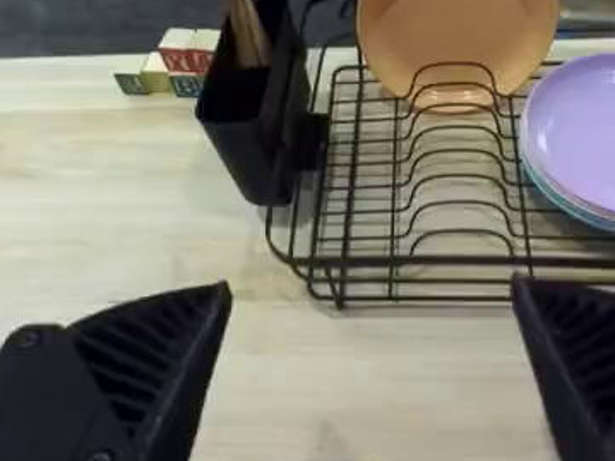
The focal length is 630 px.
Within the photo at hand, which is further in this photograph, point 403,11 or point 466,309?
point 403,11

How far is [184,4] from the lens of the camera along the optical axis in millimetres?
2320

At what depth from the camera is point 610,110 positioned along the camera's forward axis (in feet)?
1.681

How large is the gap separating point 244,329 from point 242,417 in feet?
0.232

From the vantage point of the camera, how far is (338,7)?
167.4cm

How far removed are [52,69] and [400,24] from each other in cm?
40.4

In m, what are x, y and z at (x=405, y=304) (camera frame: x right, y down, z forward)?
(0.078, 0.059, 0.493)

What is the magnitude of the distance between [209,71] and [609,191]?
12.64 inches

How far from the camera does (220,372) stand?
485mm

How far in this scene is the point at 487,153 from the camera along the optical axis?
1.852ft

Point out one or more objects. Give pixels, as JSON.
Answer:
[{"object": "black wire rack", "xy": [561, 225]}]

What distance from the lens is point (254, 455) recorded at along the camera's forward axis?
17.52 inches

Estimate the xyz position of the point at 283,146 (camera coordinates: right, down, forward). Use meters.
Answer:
(-0.018, -0.065, 0.488)

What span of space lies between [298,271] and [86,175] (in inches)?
10.18

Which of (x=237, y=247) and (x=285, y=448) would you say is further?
(x=237, y=247)

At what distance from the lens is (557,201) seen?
469 millimetres

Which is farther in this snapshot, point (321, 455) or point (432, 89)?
point (432, 89)

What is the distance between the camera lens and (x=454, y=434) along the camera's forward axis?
43.0cm
